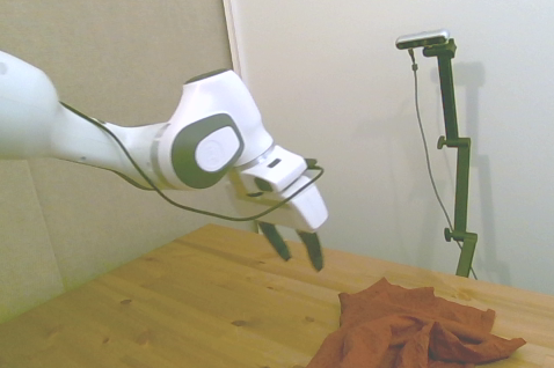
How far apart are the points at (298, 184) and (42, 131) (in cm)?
32.2
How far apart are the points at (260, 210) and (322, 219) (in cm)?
13.4
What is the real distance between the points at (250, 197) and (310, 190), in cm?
14.2
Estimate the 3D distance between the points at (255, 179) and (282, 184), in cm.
4.7
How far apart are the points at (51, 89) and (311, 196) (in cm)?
34.3
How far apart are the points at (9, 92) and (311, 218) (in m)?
0.386
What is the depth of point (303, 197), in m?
0.625
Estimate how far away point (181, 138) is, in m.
0.559
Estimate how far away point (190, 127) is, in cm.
56.6
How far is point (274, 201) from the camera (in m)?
0.691
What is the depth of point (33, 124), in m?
0.439
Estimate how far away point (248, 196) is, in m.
0.746
